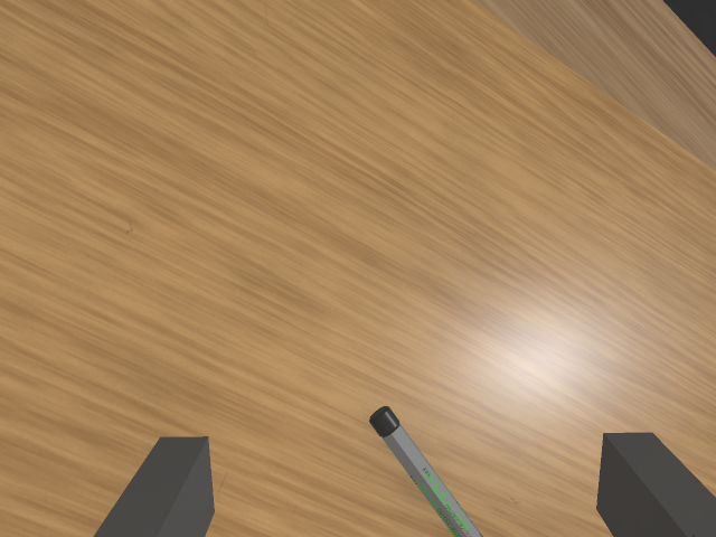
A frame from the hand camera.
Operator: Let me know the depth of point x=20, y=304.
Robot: 7 inches
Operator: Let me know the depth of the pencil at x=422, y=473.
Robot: 8 inches
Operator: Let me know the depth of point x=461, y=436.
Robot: 9 inches
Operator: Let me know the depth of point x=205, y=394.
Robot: 8 inches
